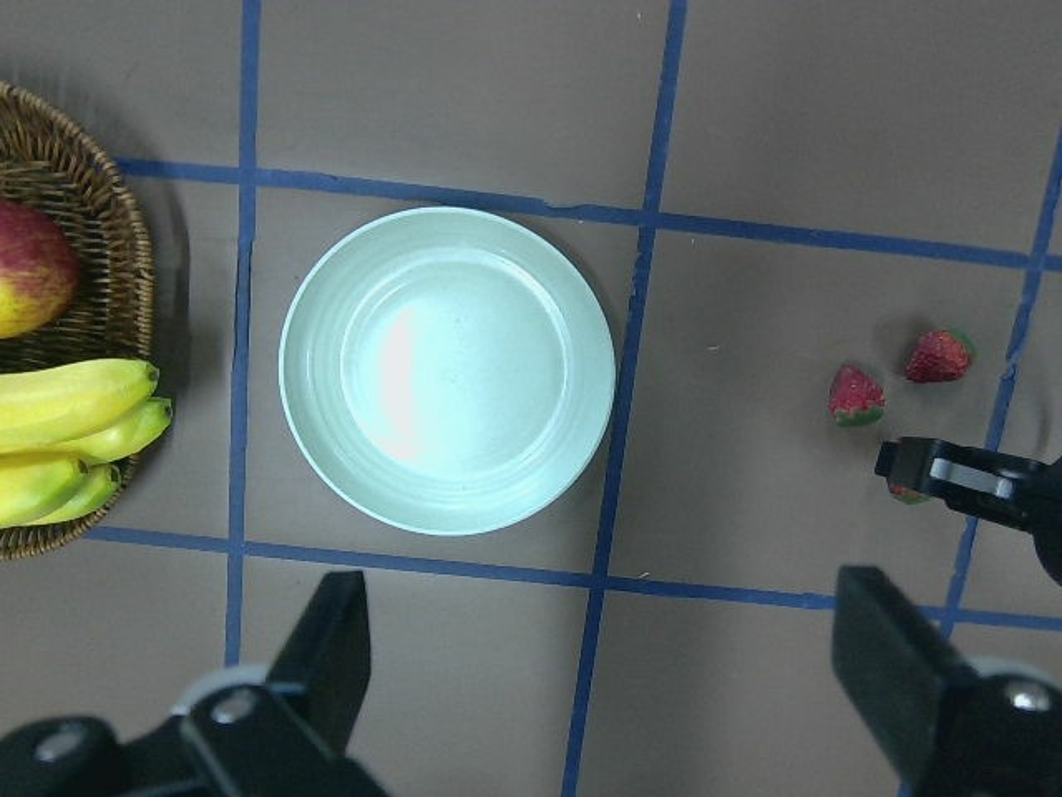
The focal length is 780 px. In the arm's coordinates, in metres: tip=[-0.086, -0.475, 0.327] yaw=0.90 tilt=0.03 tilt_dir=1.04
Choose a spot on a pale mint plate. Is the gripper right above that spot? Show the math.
Pale mint plate: pixel (448, 364)
Spot straight below the gripper: (558, 355)
Offset right in the picture ≈ -0.067 m
Offset up in the picture ≈ -0.004 m
Picture right, in the arm's axes = (cos(yaw), sin(yaw)) = (cos(0.90), sin(0.90)) = (0.622, 0.783)
Picture up, in the arm's axes = (-sin(yaw), cos(yaw)) = (-0.783, 0.622)
Move = offset right × picture right + offset up × picture up = -0.067 × (0.622, 0.783) + (-0.004) × (-0.783, 0.622) = (-0.039, -0.055) m
Target = tip + move = (-0.086, -0.475) + (-0.039, -0.055) = (-0.125, -0.530) m
Distance to move = √((-0.039)² + (-0.055)²) = 0.067 m
Lined up (within 0.02 m)? 0.067 ≥ 0.02, so no
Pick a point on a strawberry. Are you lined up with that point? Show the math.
Strawberry: pixel (941, 357)
Spot straight below the gripper: (558, 355)
Offset right in the picture ≈ 0.224 m
Offset up in the picture ≈ -0.002 m
Picture right, in the arm's axes = (cos(yaw), sin(yaw)) = (cos(0.90), sin(0.90)) = (0.622, 0.783)
Picture up, in the arm's axes = (-sin(yaw), cos(yaw)) = (-0.783, 0.622)
Move = offset right × picture right + offset up × picture up = 0.224 × (0.622, 0.783) + (-0.002) × (-0.783, 0.622) = (0.141, 0.174) m
Target = tip + move = (-0.086, -0.475) + (0.141, 0.174) = (0.055, -0.301) m
Distance to move = √(0.141² + 0.174²) = 0.224 m
Lined up (within 0.02 m)? 0.224 ≥ 0.02, so no
